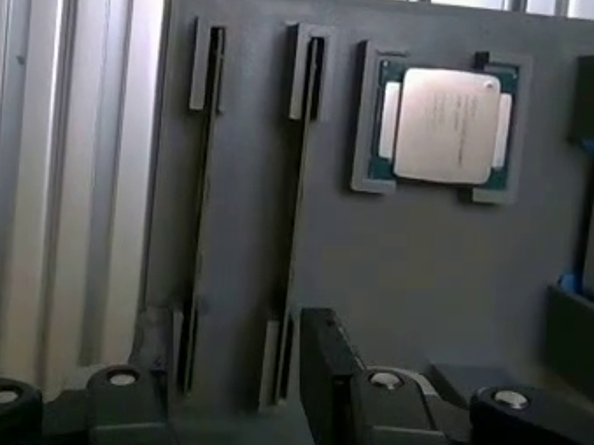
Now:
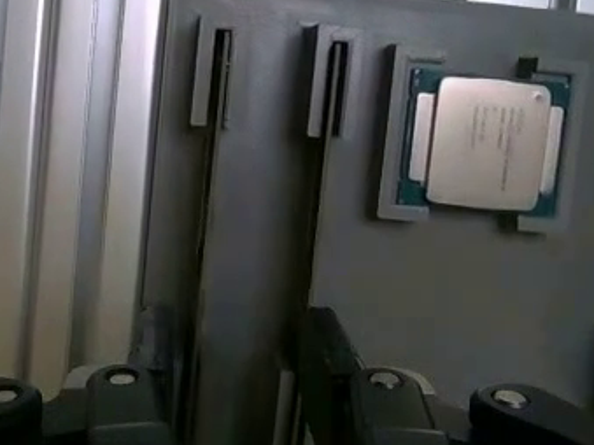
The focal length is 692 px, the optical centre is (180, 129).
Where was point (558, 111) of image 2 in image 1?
[507, 97]
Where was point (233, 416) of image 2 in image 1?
[227, 364]
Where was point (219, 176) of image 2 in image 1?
[215, 154]
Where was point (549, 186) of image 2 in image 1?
[500, 163]
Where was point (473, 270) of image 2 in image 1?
[436, 237]
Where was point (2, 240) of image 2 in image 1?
[26, 212]
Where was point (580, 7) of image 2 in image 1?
[530, 7]
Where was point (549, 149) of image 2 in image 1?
[499, 131]
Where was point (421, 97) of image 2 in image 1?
[389, 85]
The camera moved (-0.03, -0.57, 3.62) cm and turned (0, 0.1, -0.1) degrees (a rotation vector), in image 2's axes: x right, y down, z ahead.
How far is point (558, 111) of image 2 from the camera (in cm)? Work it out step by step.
In image 1: (507, 97)
Lens distortion: small
Without the rotation = (507, 97) rotated by (0, -0.1, 0.1) degrees = (506, 98)
Disparity in x = 506 - 558 = -52 px
Pixels from centre = 506 - 180 = 326 px
Depth = (focal length * move right - pixels from centre * move ahead) / disparity = (692 * (-0.03) - 326 * 3.62) / (-52) = (-20.76 - 1180.12) / (-52) = -1200.88 / (-52) = 23.1 cm
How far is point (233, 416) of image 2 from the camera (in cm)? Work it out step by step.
In image 1: (227, 364)
Lens distortion: small
Without the rotation = (227, 364) rotated by (0, -0.1, 0.1) degrees = (225, 364)
Disparity in y = 364 - 416 = -52 px
Pixels from centre = 364 - 129 = 235 px
Depth = (focal length * move down - pixels from centre * move ahead) / disparity = (692 * (-0.57) - 235 * 3.62) / (-52) = (-394.44 - 850.7) / (-52) = -1245.14 / (-52) = 23.9 cm
